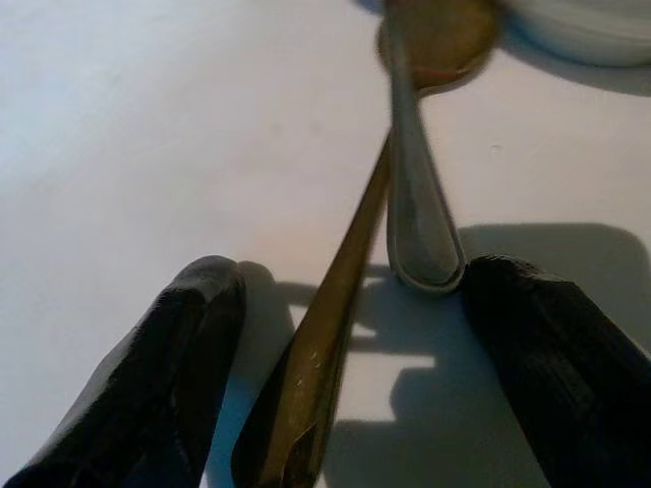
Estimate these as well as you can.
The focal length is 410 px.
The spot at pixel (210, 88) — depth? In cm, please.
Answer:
about 14.1 centimeters
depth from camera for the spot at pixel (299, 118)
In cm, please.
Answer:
about 13.1 centimeters
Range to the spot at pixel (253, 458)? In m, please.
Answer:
about 0.082 meters
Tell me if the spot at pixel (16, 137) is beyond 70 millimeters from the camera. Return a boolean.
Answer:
true
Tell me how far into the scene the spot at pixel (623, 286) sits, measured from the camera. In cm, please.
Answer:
about 9.7 centimeters
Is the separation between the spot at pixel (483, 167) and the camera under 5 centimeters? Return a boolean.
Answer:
false
